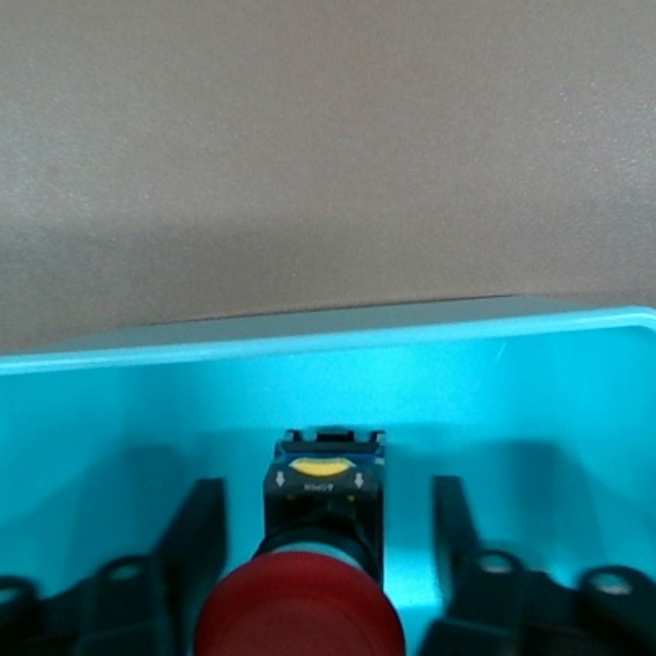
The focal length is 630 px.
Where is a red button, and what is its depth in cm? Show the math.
Position in the image: (296, 602)
Endpoints: (204, 603), (390, 603)
Apparent size = 390 - 204 = 186 px
Physical size ≈ 3.3 cm
Distance = focal length · physical size / apparent size = 630 · 3.3 / 186 = 11.2 cm
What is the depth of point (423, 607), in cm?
19.1
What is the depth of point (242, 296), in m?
0.18
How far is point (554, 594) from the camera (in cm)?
11.3
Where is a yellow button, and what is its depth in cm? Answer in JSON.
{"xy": [315, 467], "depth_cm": 14.9}
